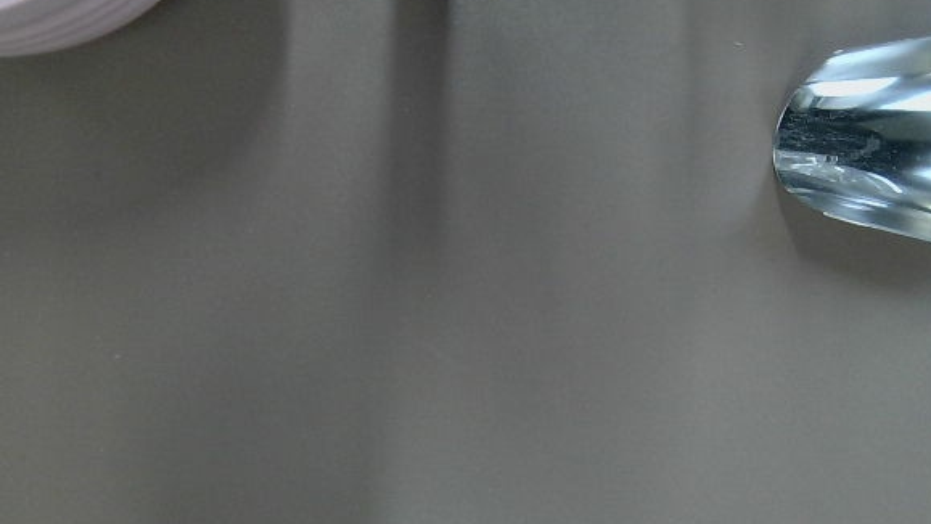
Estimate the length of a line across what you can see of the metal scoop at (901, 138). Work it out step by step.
Actual span ≈ 8.0 cm
Edge pixels: (901, 40), (901, 233)
Apparent span = 233 - 40 = 193 px
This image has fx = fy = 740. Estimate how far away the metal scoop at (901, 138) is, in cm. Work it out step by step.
Distance = focal length * actual span / apparent span = 740 * 8.0 / 193 = 30.7 cm
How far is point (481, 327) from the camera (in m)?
0.313
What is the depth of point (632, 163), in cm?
32.1
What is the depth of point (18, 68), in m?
0.309
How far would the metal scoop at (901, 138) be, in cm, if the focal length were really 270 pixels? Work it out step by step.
Distance = focal length * actual span / apparent span = 270 * 8.0 / 193 = 11.2 cm
